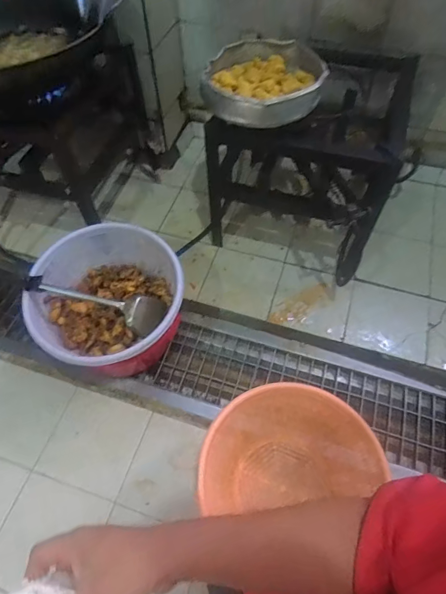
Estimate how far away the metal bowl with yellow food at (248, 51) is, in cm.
123.6
